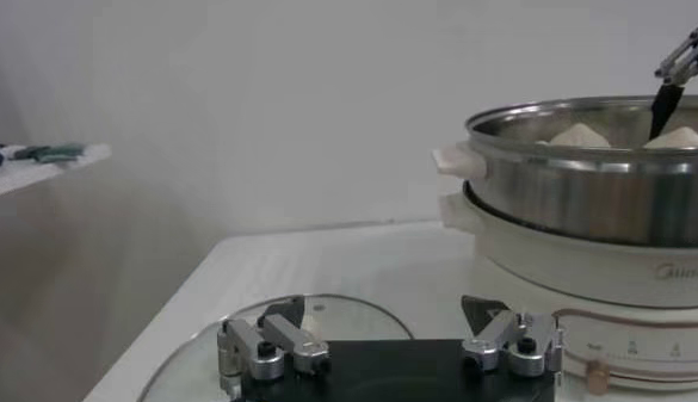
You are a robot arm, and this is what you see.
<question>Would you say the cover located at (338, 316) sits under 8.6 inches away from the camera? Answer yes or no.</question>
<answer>No.</answer>
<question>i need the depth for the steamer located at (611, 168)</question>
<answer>Approx. 10.8 inches.</answer>
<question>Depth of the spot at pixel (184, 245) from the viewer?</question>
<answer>Approx. 31.5 inches.</answer>
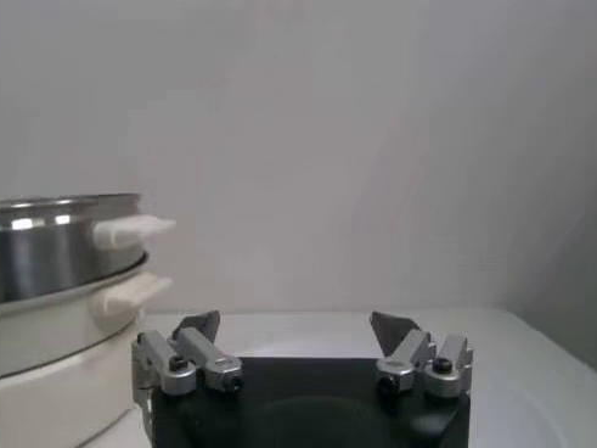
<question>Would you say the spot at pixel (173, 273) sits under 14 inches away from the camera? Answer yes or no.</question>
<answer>No.</answer>
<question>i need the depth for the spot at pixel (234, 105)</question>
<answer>Approx. 26.1 inches.</answer>
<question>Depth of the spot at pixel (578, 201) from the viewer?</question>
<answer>Approx. 26.3 inches.</answer>
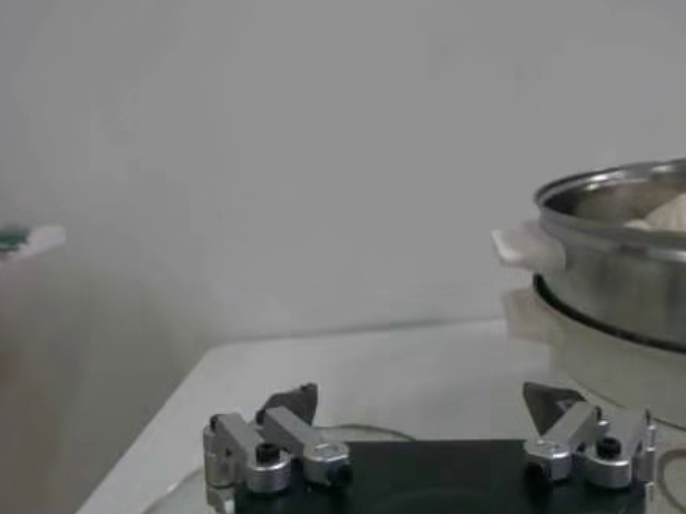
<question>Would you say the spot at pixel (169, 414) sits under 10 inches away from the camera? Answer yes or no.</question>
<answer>No.</answer>
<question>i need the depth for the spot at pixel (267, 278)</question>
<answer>Approx. 29.4 inches.</answer>
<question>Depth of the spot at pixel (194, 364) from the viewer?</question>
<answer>Approx. 31.6 inches.</answer>
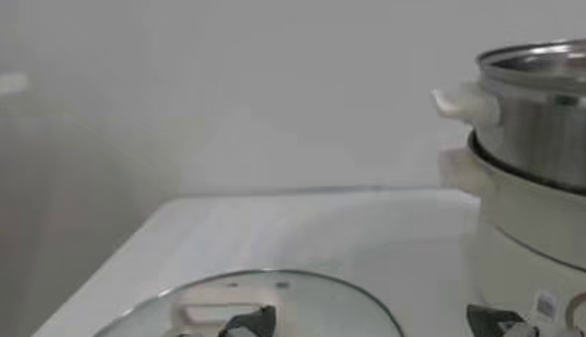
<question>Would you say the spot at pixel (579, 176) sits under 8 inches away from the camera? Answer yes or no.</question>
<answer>No.</answer>
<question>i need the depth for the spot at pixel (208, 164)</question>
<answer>Approx. 30.0 inches.</answer>
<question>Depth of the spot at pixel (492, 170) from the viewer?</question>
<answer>Approx. 13.9 inches.</answer>
